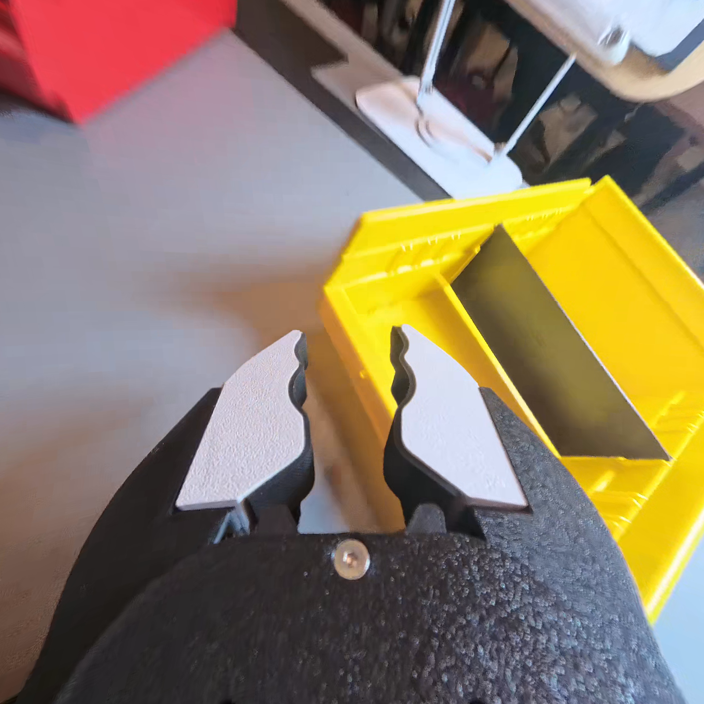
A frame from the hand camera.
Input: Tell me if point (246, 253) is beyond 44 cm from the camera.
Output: No
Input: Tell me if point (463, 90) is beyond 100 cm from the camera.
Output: Yes
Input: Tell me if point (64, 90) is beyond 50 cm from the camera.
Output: No
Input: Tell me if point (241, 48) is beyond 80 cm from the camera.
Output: No
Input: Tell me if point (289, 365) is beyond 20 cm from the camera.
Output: No
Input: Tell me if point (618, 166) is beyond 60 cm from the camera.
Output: Yes
